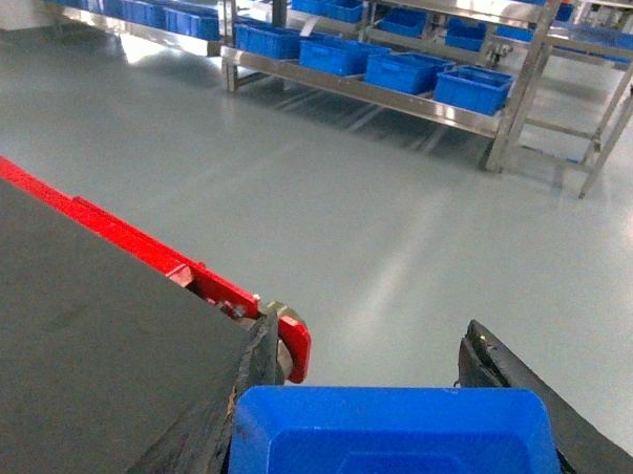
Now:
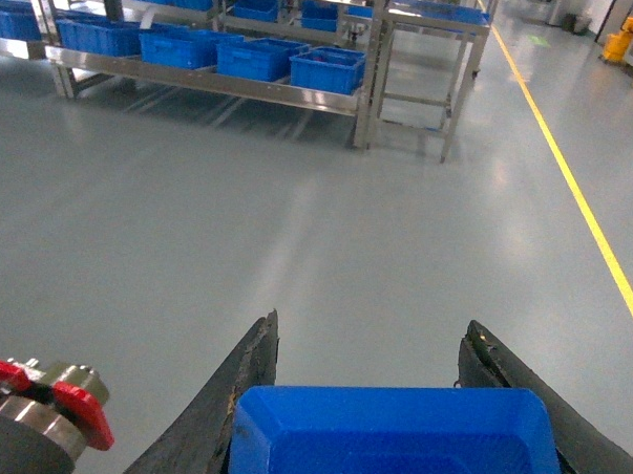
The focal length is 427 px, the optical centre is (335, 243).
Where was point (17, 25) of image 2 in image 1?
[203, 27]
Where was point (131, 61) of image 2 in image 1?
[289, 64]
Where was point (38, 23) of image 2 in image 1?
[219, 26]
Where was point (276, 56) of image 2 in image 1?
[424, 70]
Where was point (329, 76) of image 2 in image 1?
[474, 95]
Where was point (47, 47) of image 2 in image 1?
[222, 47]
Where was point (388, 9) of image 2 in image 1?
[547, 33]
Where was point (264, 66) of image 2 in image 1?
[410, 79]
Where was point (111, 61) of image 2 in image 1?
[272, 63]
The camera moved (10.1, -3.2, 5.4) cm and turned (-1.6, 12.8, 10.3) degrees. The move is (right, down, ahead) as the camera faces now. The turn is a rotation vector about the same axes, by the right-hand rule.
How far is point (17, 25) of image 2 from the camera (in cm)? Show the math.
In image 1: (203, 27)
Lens distortion: small
Without the rotation = (203, 27) rotated by (1.6, -12.8, -10.3) degrees = (41, 26)
Disparity in x = 41 - 17 = 24 px
Pixels from centre = 41 - 335 = -294 px
Depth = (focal length * move right - pixels from centre * move ahead) / disparity = (427 * 10.1 - (-294) * 5.4) / 24 = (4312.7 - (-1587.6)) / 24 = 5900.3 / 24 = 245.8 cm
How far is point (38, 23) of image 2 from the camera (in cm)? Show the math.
In image 1: (219, 26)
Lens distortion: small
Without the rotation = (219, 26) rotated by (1.6, -12.8, -10.3) degrees = (61, 23)
Disparity in x = 61 - 38 = 23 px
Pixels from centre = 61 - 335 = -274 px
Depth = (focal length * move right - pixels from centre * move ahead) / disparity = (427 * 10.1 - (-274) * 5.4) / 23 = (4312.7 - (-1479.6)) / 23 = 5792.3 / 23 = 251.8 cm
